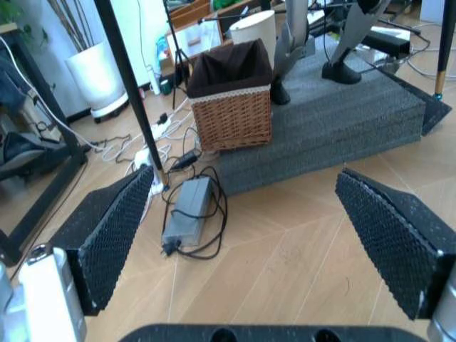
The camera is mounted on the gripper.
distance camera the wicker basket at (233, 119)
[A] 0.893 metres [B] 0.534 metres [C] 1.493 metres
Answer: [A] 0.893 metres
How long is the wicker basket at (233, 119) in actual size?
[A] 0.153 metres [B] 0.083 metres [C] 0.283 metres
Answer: [C] 0.283 metres
